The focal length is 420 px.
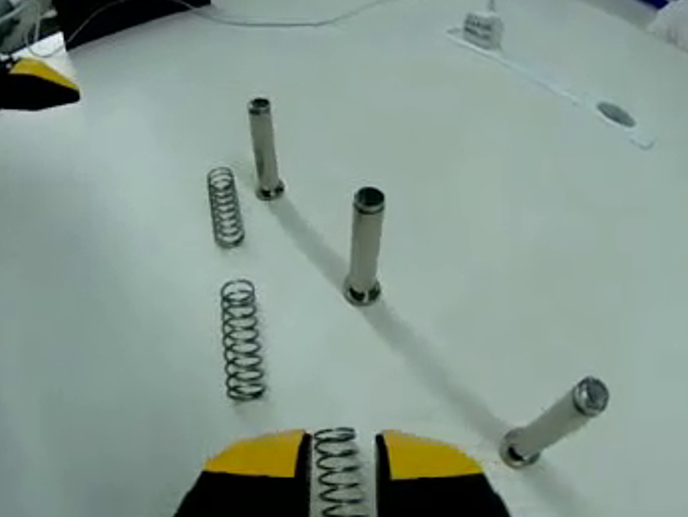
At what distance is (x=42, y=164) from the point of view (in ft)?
0.855

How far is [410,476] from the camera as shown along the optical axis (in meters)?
0.089

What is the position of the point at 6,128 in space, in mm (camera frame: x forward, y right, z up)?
(305, -340, 126)

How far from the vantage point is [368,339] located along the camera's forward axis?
0.578 ft

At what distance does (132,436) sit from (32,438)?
53 millimetres

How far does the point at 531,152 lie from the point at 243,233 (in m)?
0.205

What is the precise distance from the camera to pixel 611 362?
16.5 cm

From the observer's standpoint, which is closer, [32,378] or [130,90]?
[32,378]

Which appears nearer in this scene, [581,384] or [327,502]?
[581,384]

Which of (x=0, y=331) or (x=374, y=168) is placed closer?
(x=0, y=331)

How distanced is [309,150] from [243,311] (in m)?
0.126

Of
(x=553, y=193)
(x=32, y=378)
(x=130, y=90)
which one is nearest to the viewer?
(x=32, y=378)

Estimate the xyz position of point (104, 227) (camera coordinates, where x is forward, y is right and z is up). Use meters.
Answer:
(0.217, -0.141, 0.017)

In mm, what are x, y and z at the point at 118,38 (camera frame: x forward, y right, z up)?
(444, -304, 290)

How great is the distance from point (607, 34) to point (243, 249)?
26.93 inches

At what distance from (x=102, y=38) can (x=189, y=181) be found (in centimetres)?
41.3

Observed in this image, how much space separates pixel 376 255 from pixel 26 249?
0.694 feet

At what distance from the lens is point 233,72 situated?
345 mm

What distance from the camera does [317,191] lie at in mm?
237

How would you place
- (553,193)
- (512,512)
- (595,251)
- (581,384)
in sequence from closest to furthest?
(581,384) < (512,512) < (595,251) < (553,193)

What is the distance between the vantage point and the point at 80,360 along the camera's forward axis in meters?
0.162

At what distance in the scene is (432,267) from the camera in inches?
7.98

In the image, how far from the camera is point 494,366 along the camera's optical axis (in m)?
0.167
